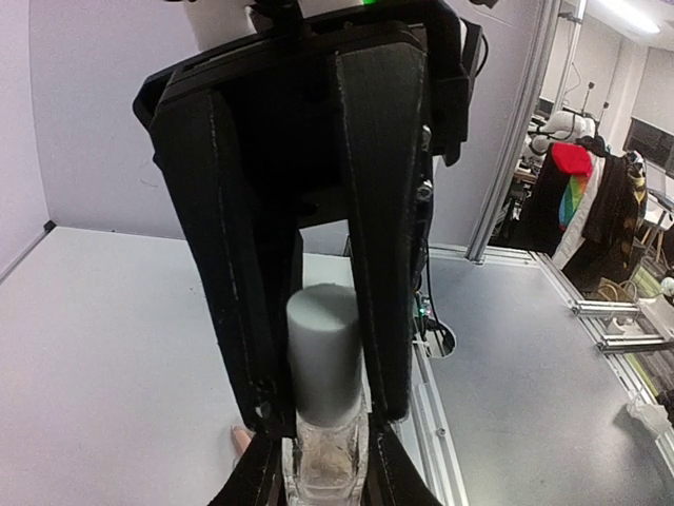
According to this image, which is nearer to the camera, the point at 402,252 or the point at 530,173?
the point at 402,252

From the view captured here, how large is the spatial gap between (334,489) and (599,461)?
1.902 ft

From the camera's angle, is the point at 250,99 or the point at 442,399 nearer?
the point at 250,99

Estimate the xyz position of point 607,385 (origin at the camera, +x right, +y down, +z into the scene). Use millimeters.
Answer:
(530, 263, 503)

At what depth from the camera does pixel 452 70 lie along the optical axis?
0.097m

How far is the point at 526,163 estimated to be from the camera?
184.5 centimetres

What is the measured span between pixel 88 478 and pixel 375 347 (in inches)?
17.13

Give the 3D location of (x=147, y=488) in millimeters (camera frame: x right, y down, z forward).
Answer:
(-201, 270, 303)

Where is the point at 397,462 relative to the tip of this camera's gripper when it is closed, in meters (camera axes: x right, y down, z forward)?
(0.014, -0.007, -0.029)

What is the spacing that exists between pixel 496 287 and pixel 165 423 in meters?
0.689

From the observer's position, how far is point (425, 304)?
63.8cm

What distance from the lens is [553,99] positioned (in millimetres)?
2639

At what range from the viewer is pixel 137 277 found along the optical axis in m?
0.604

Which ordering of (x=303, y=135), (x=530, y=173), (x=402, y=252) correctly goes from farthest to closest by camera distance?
(x=530, y=173) > (x=303, y=135) > (x=402, y=252)

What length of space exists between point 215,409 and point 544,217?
57.98 inches

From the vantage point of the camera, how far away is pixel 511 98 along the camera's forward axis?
0.636 metres

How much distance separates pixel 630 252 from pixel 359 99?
5.609 feet

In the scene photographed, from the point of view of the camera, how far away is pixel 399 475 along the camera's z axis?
61mm

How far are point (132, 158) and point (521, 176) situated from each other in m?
1.648

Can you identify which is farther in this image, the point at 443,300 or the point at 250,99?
the point at 443,300

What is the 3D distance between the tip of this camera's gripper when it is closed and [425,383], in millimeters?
445

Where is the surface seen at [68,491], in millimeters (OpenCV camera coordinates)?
(-294, 278, 266)

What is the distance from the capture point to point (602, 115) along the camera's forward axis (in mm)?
3147

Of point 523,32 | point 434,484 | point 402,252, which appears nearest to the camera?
point 402,252

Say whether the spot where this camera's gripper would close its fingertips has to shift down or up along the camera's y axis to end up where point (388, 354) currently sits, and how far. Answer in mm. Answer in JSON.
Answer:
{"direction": "up", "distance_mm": 30}

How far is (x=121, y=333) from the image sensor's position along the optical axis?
48.7 cm

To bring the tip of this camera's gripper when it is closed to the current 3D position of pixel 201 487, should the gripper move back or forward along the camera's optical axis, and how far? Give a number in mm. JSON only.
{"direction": "forward", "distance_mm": 228}
